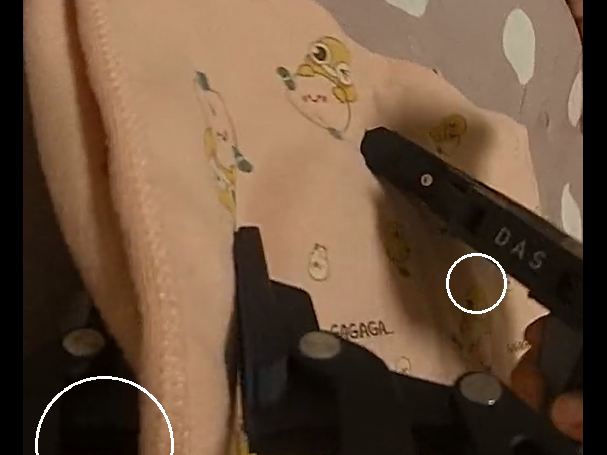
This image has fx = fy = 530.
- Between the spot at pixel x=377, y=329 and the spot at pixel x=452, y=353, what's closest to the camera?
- the spot at pixel x=377, y=329
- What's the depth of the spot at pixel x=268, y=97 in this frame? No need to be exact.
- 171 mm
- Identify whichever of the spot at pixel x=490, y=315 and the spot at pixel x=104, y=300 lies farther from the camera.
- the spot at pixel x=490, y=315
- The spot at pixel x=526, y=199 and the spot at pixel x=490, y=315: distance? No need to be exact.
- 99 mm
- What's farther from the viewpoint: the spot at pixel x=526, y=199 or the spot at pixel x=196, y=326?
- the spot at pixel x=526, y=199
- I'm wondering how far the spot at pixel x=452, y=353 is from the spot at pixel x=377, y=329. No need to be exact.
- 59 mm
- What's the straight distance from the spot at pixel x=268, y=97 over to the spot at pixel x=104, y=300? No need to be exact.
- 106 mm
